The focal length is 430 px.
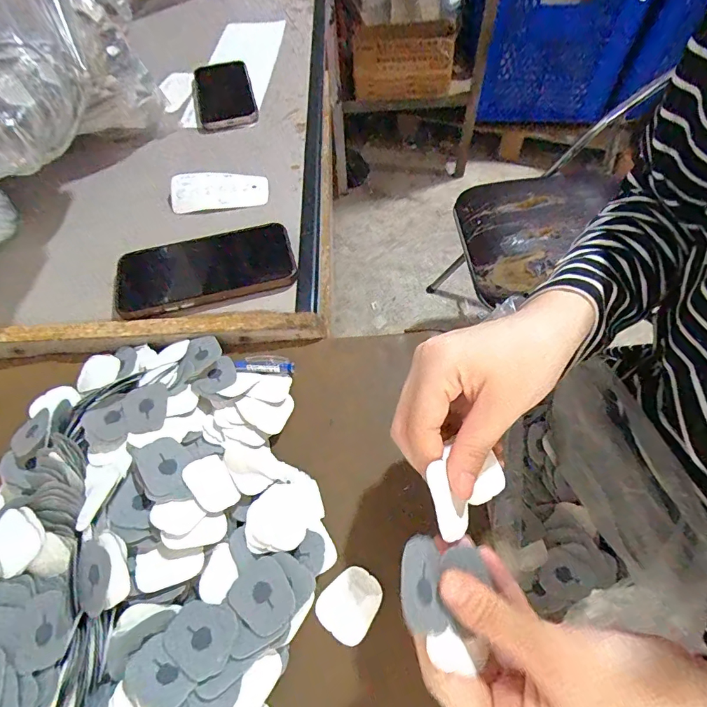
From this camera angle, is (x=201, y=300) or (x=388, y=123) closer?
(x=201, y=300)

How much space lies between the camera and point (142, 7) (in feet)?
2.509

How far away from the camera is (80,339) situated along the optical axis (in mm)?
371

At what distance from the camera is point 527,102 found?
1.492 m

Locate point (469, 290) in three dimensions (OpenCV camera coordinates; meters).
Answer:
(0.360, -0.194, 1.330)

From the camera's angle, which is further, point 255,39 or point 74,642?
point 255,39

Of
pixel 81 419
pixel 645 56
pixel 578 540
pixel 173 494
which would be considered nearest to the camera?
pixel 173 494

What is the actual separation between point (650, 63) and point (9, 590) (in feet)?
6.308

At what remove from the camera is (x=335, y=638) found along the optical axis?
25.5 cm

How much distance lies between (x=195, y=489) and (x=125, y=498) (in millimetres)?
43

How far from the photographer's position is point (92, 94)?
46.3 centimetres

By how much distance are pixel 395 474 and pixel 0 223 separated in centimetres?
45.8

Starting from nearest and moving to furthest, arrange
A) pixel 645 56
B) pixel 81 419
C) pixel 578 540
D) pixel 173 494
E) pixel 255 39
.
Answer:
pixel 173 494, pixel 81 419, pixel 578 540, pixel 255 39, pixel 645 56

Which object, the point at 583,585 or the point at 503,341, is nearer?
the point at 503,341

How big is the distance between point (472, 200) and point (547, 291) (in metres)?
0.807

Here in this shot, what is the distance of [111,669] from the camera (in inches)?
9.35

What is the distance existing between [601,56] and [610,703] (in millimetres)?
1708

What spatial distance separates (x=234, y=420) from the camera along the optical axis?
322 millimetres

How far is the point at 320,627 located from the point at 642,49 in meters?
1.805

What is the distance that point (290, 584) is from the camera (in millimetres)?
264

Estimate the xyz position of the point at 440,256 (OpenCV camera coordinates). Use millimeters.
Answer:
(291, -323, 1425)

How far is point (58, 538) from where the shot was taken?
0.268 m

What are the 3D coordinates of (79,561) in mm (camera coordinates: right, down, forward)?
(-162, 123, 254)
